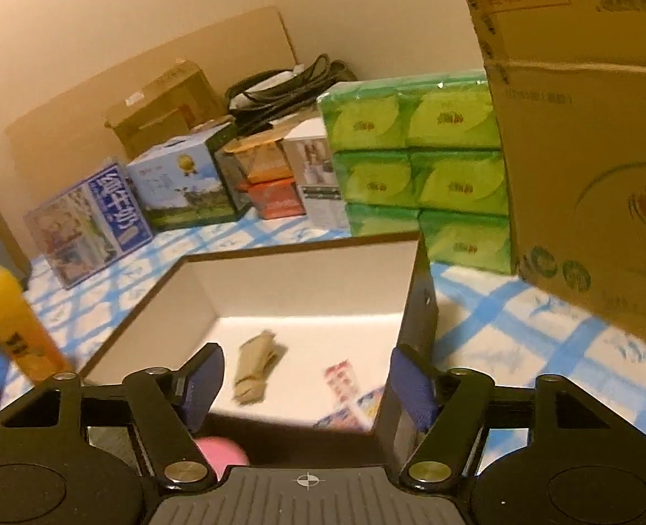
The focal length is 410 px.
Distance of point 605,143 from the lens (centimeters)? 28
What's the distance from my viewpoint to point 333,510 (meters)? 0.05
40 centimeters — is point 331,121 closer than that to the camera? Nope
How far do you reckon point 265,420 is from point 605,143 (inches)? 14
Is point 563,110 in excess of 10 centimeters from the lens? Yep
